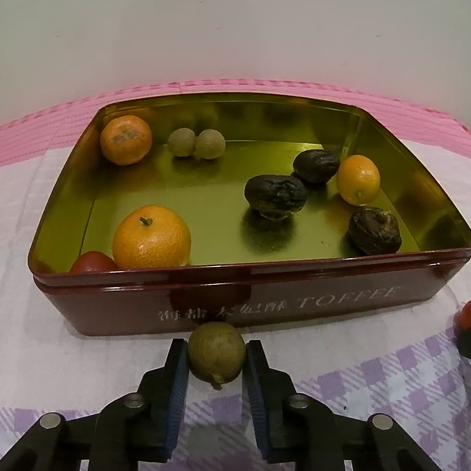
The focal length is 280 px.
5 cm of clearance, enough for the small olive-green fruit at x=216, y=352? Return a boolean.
True

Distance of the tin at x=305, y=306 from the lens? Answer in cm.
About 12.4 cm.

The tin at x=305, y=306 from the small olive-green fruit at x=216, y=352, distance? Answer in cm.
About 4.7 cm.

